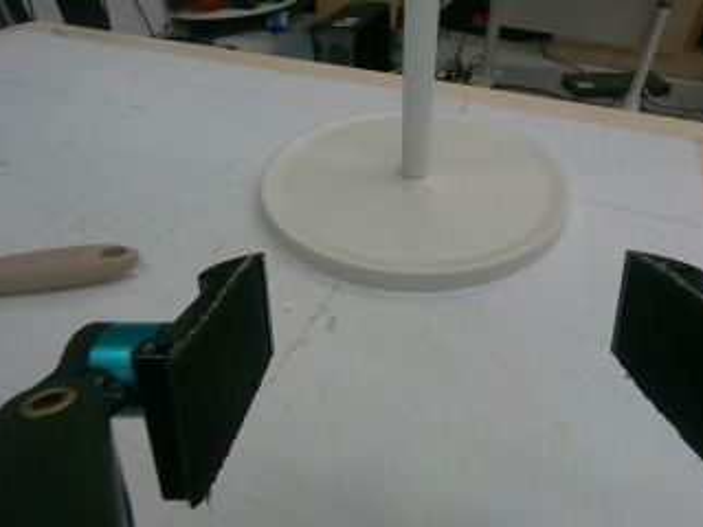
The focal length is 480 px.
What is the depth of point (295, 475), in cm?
18.3
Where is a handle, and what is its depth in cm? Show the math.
Position in the image: (84, 264)
Opposite edges: (30, 252), (35, 289)
Size in pixels = sqrt((35 - 30)^2 + (289 - 252)^2) = 37 px
Actual size ≈ 2.0 cm
Depth = focal length * actual size / size in pixels = 480 * 2.0 / 37 = 25.9 cm
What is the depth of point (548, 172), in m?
0.33
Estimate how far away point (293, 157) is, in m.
0.34
